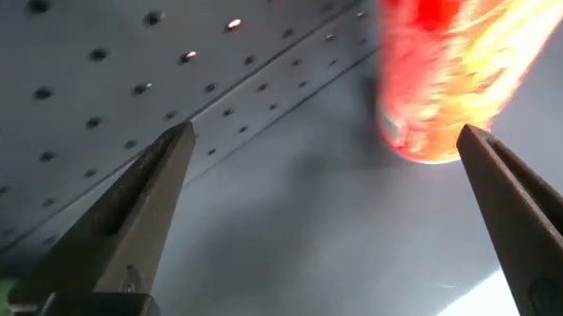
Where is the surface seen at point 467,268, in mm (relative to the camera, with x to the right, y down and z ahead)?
(100, 59, 174)

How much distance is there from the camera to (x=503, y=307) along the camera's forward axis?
0.541ft

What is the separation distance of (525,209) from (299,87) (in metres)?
0.158

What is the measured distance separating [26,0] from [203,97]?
0.085 metres

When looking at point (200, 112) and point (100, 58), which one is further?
point (200, 112)

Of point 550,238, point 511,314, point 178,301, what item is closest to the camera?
point 550,238

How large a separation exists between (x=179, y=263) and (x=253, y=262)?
0.047 meters

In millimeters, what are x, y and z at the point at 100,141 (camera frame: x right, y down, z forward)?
(-86, -8, 163)

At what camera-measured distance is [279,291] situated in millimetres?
187

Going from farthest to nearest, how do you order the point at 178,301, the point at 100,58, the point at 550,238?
the point at 178,301
the point at 100,58
the point at 550,238

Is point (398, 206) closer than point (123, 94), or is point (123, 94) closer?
point (123, 94)

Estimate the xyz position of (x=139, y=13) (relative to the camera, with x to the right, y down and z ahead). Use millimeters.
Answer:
(-53, -54, 128)

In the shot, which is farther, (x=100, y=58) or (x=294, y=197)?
(x=294, y=197)

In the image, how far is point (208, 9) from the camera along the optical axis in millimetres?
142

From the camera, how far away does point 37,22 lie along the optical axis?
0.367 feet

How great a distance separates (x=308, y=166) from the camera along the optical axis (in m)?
0.214

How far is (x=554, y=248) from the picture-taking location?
73mm

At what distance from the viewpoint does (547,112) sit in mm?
197

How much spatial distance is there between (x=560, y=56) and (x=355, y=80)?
5.23 inches

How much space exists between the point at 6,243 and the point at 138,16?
14.3 cm

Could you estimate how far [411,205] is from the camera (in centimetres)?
19.1

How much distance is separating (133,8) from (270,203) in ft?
0.421

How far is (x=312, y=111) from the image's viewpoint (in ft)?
0.752
